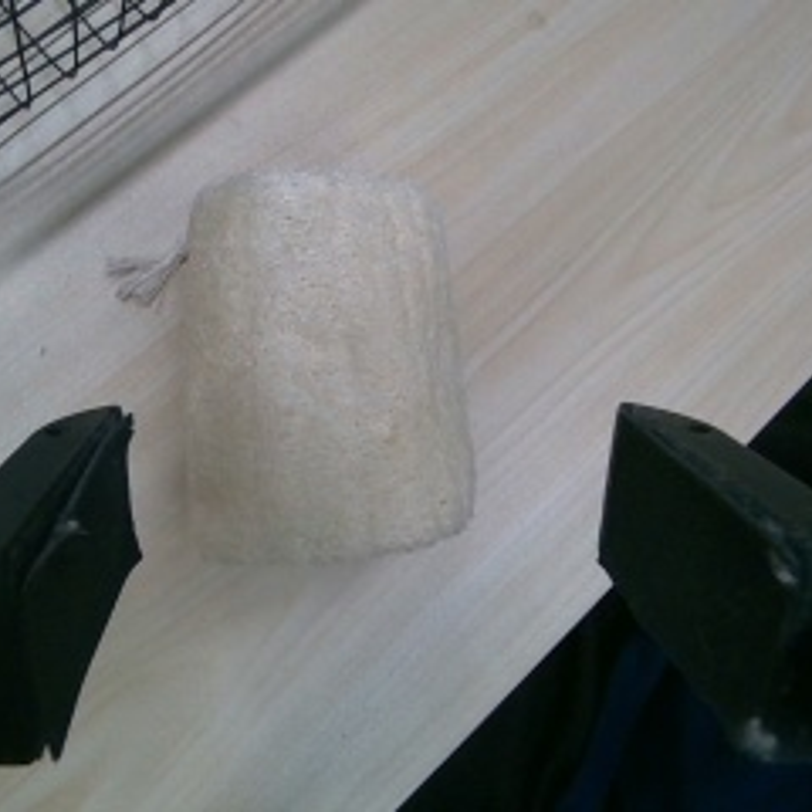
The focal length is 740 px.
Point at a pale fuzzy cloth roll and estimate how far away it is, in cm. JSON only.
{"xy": [329, 438], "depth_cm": 14.1}
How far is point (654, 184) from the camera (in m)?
0.233
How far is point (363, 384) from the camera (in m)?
0.142
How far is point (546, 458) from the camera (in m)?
0.224
